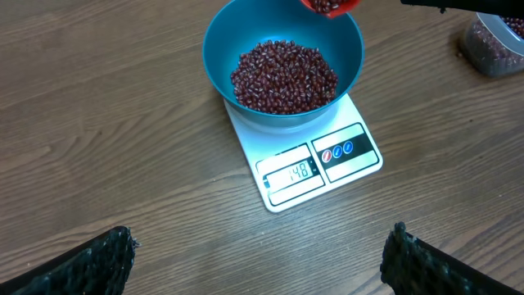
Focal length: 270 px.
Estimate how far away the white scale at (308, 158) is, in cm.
33.6
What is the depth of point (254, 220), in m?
0.32
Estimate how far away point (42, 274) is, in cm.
6.1
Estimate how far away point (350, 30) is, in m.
0.29
